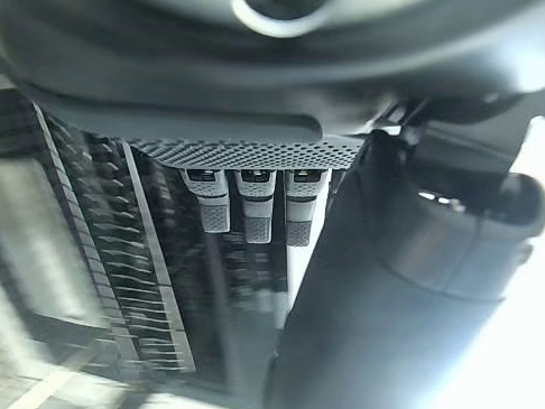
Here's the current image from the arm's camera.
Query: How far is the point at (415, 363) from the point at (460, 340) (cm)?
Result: 1.0 cm.
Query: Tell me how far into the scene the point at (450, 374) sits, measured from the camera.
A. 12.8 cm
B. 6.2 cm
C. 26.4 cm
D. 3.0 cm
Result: B. 6.2 cm
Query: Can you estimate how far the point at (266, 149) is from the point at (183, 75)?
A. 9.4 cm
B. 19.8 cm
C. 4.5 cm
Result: C. 4.5 cm
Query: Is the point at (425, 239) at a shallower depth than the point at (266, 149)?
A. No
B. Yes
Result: B. Yes
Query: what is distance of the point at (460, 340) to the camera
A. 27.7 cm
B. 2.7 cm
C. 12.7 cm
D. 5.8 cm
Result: D. 5.8 cm
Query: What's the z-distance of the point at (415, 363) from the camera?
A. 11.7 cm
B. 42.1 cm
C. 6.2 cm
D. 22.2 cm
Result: C. 6.2 cm
